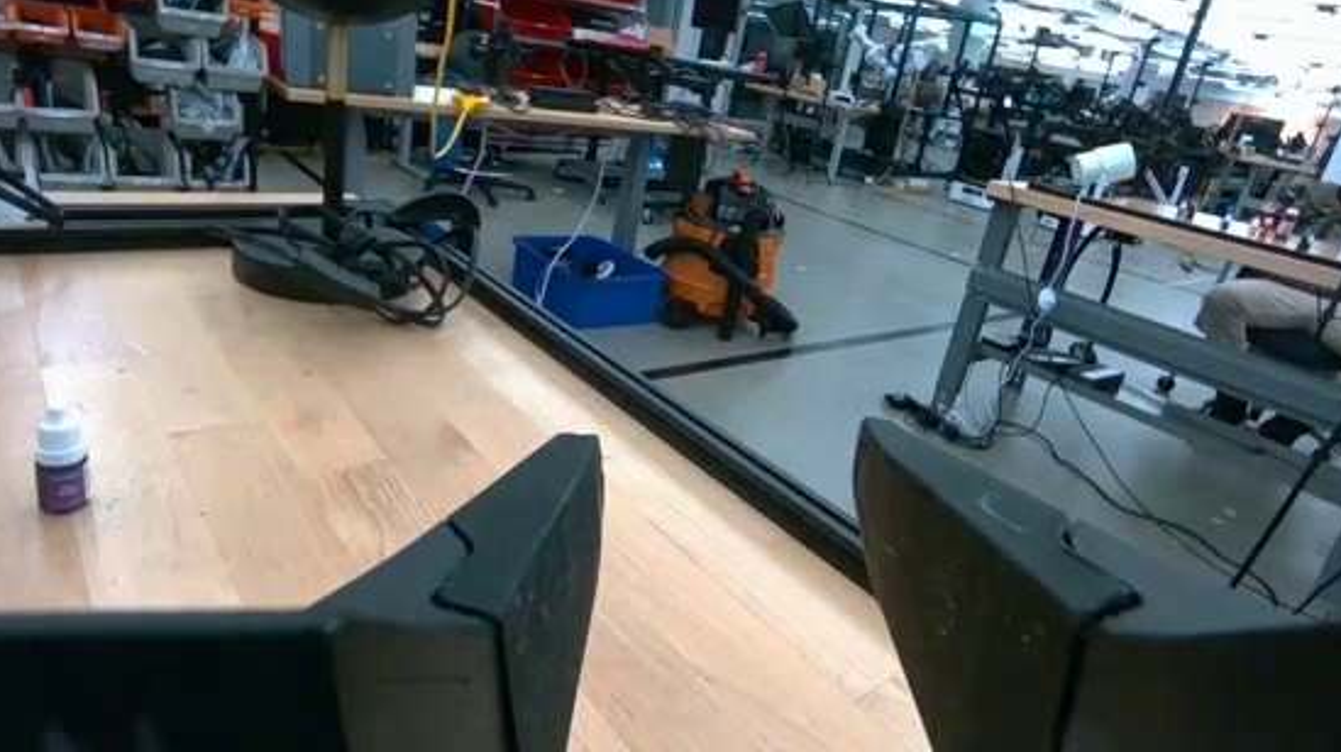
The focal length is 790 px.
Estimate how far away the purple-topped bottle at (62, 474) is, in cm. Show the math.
Real size ~ 4.5 cm
Edge pixels: (62, 408), (62, 513)
Apparent size = 513 - 408 = 105 px
Depth = focal length * real size / apparent size = 790 * 4.5 / 105 = 33.9 cm
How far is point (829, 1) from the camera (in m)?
4.867
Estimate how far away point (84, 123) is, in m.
1.893
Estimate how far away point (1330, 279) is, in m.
1.667
